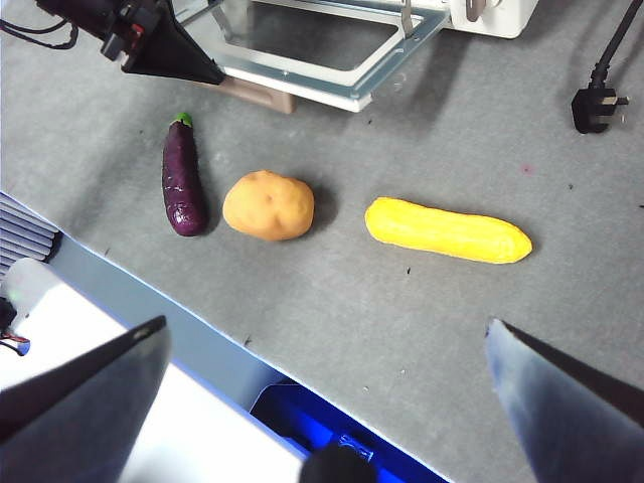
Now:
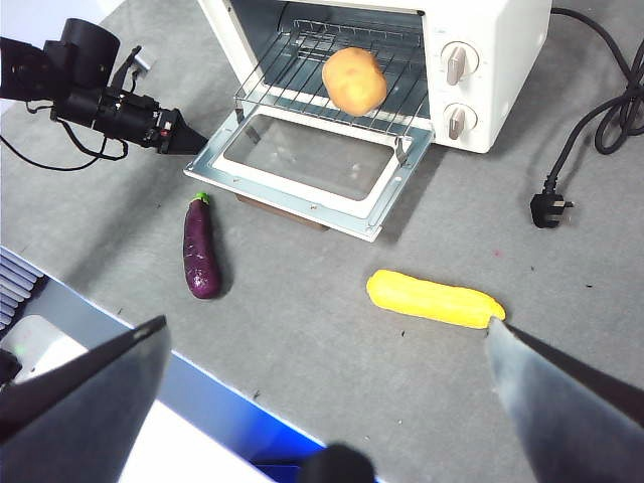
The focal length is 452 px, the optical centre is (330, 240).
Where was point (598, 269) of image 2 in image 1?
out of view
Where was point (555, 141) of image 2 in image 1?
[610, 16]
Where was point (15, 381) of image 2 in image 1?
[11, 328]
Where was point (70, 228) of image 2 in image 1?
[54, 162]
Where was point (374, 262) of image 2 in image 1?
[376, 187]
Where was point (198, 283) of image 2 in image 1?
[179, 219]
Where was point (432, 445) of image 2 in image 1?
[438, 397]
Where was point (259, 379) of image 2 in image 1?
[250, 324]
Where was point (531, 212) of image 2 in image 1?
[573, 114]
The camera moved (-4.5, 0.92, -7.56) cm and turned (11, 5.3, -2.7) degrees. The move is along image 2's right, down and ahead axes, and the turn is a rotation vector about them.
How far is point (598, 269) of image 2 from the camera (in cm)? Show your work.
Same point in image 1: out of view, so can't triangulate
Estimated depth ≈ 44.8 cm
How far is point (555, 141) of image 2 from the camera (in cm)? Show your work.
Same point in image 1: (610, 16)
Lens distortion: small
Without the rotation = (610, 16) rotated by (-11, -5.3, 2.7) degrees = (546, 134)
Parallax in x = 546 - 555 = -9 px, too small to triangulate
Estimated depth ≈ 53.7 cm
